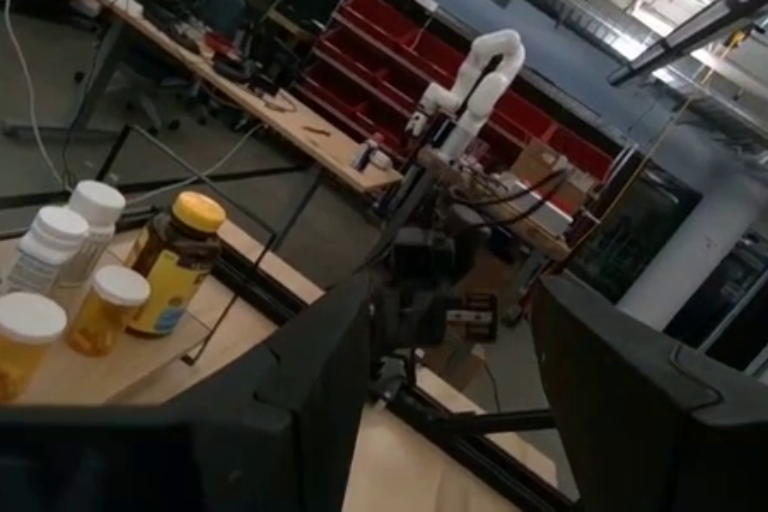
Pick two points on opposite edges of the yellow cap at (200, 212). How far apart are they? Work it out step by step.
Actual span ≈ 4.8 cm
Opposite edges: (175, 200), (223, 224)
Span in pixels = √((223 - 175)² + (224 - 200)²) = 54 px
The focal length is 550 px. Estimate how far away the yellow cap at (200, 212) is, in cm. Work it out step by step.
Distance = focal length · actual span / span in pixels = 550 · 4.8 / 54 = 48.9 cm
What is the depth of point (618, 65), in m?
4.781
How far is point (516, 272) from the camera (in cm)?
286.9
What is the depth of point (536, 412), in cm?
73.4
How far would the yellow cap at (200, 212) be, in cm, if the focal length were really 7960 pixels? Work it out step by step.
Distance = focal length · actual span / span in pixels = 7960 · 4.8 / 54 = 707.6 cm
